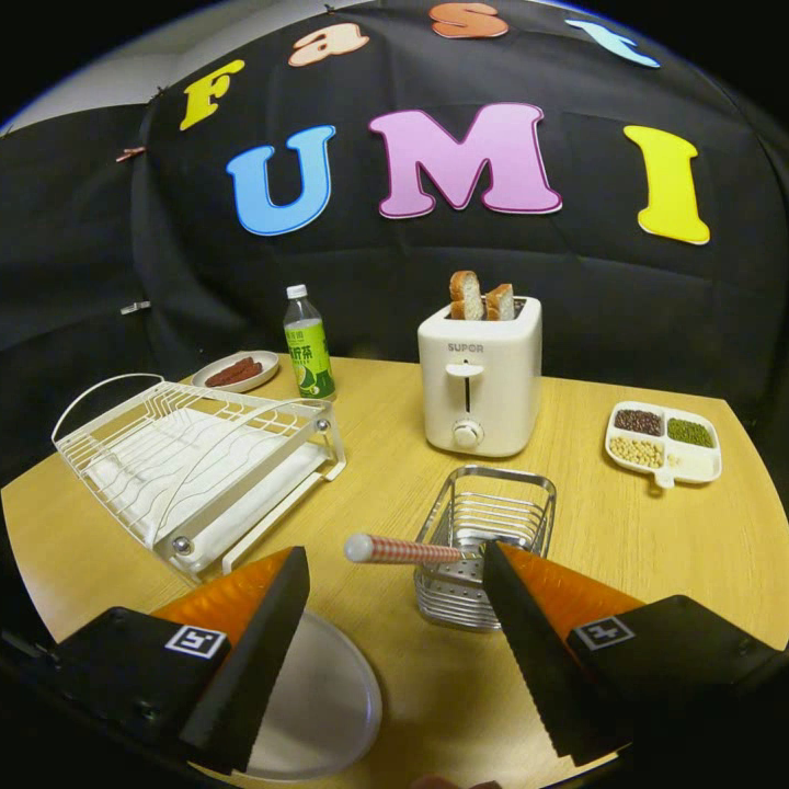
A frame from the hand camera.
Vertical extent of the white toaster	16.5 centimetres.
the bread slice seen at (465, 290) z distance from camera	40.4 centimetres.
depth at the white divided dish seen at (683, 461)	31.3 centimetres.
